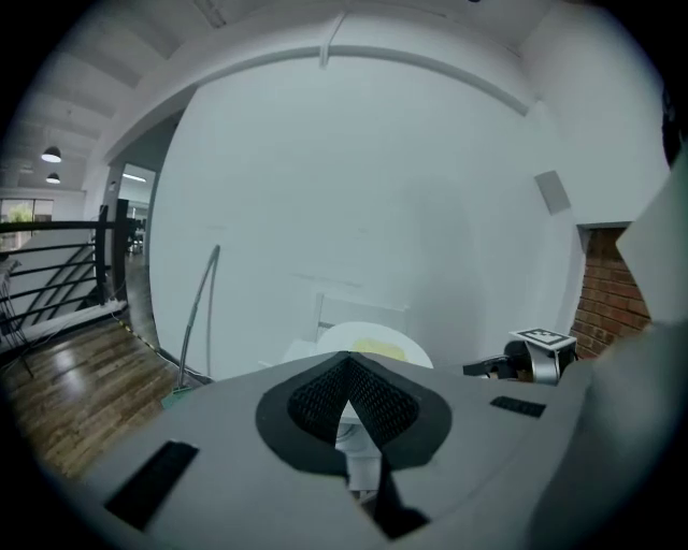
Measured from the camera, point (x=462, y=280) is 57 cm away.
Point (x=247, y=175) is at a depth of 57 cm.
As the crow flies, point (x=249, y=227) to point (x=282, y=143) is 38 cm.
